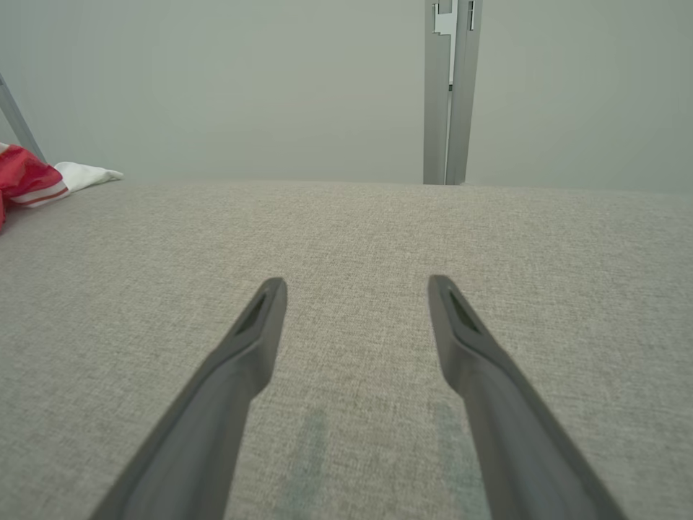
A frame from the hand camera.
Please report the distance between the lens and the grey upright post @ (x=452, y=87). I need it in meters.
About 0.512 m
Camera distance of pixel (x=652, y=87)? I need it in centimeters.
About 43.9 cm
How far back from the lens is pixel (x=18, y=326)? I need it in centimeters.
About 19.2 cm
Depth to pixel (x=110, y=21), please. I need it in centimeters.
About 58.8 cm
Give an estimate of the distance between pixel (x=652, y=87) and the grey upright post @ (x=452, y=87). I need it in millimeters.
About 250 mm
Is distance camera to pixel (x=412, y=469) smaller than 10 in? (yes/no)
Yes
